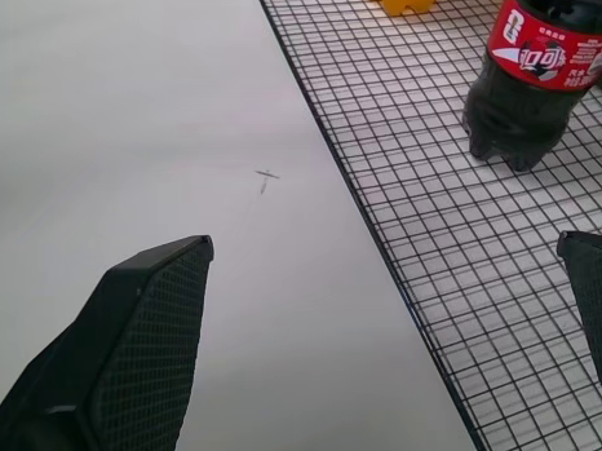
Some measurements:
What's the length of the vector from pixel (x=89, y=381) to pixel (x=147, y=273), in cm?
About 2 centimetres apart.
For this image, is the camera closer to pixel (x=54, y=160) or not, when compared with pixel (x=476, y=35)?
yes
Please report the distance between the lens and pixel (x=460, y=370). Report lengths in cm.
It's roughly 22 centimetres from the lens.
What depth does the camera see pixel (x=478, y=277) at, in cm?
Depth: 26 centimetres.
